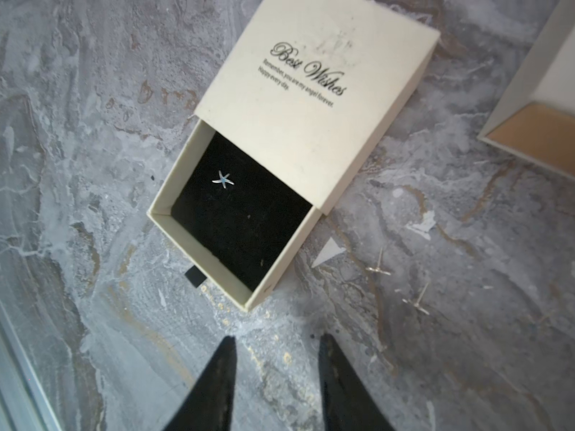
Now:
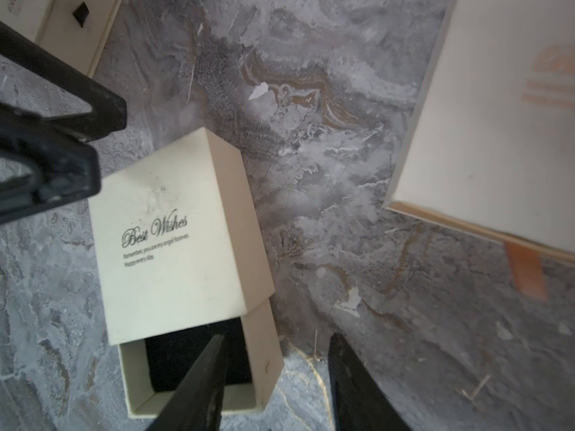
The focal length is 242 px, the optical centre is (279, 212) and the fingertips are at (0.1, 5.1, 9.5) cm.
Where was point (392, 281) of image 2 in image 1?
[472, 210]
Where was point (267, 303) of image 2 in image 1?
[331, 214]
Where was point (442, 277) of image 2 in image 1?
[525, 213]
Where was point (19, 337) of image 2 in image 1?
[49, 216]
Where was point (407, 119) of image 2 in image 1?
[521, 57]
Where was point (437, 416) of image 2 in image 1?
[492, 340]
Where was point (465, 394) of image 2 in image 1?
[526, 323]
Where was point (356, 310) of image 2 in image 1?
[428, 233]
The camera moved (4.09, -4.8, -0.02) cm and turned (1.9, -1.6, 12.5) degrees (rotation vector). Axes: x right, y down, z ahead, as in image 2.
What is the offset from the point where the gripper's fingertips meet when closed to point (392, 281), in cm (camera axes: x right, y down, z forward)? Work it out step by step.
Same point in image 1: (472, 210)
Lens distortion: small
With the camera's turn undone = (472, 210) rotated by (-1.9, 1.6, -12.5) degrees = (478, 175)
Disparity in y = 175 - 281 = -106 px
Pixels from centre = 175 - 212 = -37 px
Depth = (focal length × move down - pixels from centre × move ahead) / disparity = (242 × (-4.8) - (-37) × (-0.02)) / (-106) = (-1161.6 - 0.74) / (-106) = -1162.34 / (-106) = 11.0 cm
Right of the camera ≈ 5.1 cm
Down from the camera ≈ 2.9 cm
From the fingertips = (right, down, depth) - fingertips = (5.1, 2.9, 11.0) - (0.1, 5.1, 9.5) = (5.0, -2.2, 1.5) cm
Would the fingertips close on that exact spot? no
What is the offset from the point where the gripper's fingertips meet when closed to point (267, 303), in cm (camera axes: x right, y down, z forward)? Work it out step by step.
Same point in image 1: (331, 214)
Lens distortion: small
With the camera's turn undone = (331, 214) rotated by (-1.9, 1.6, -12.5) degrees = (338, 210)
Disparity in y = 210 - 303 = -93 px
Pixels from centre = 210 - 212 = -2 px
Depth = (focal length × move down - pixels from centre × move ahead) / disparity = (242 × (-4.8) - (-2) × (-0.02)) / (-93) = (-1161.6 - 0.04) / (-93) = -1161.64 / (-93) = 12.5 cm
Right of the camera ≈ -0.7 cm
Down from the camera ≈ 4.4 cm
From the fingertips = (right, down, depth) - fingertips = (-0.7, 4.4, 12.5) - (0.1, 5.1, 9.5) = (-0.8, -0.7, 3.0) cm
Would the fingertips close on that exact spot? no
